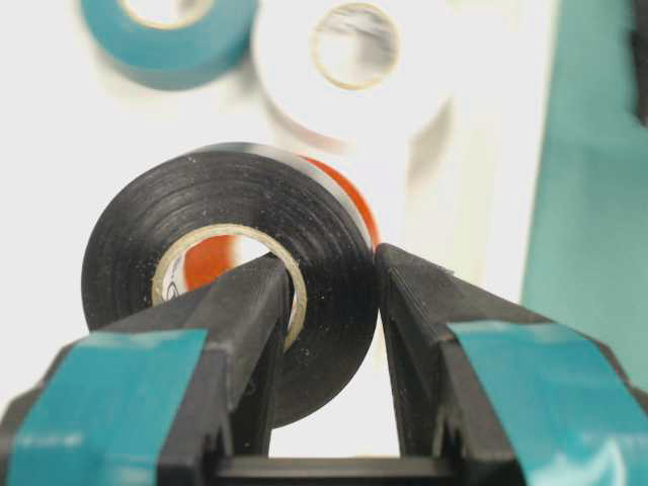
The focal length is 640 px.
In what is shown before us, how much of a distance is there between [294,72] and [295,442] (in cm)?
13.7

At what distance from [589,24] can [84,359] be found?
0.825 ft

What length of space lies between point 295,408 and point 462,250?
0.377 feet

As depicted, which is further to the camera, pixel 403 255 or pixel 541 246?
pixel 541 246

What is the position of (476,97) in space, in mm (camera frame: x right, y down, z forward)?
(65, -56, 256)

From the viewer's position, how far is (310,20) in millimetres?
247

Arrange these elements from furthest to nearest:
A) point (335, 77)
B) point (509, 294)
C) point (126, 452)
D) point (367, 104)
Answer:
point (335, 77)
point (367, 104)
point (509, 294)
point (126, 452)

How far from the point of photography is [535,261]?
24.5 centimetres

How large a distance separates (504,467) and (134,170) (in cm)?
20.9

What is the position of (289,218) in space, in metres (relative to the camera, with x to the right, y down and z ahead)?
(-0.005, -0.004, 0.138)

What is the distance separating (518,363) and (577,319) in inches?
6.83

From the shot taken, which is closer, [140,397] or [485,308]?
[140,397]

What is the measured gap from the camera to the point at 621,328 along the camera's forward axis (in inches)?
9.49

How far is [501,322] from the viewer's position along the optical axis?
0.10 meters

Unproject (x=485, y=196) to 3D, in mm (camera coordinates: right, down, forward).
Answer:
(60, -15, 226)

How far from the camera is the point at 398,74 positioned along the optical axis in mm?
240

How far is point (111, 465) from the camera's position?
6.9 centimetres

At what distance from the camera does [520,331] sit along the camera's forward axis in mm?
95

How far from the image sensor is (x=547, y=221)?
248mm

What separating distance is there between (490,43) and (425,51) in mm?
37

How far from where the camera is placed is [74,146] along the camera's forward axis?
0.26 meters

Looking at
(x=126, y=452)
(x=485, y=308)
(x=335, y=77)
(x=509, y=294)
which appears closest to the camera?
(x=126, y=452)

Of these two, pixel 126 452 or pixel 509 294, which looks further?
pixel 509 294
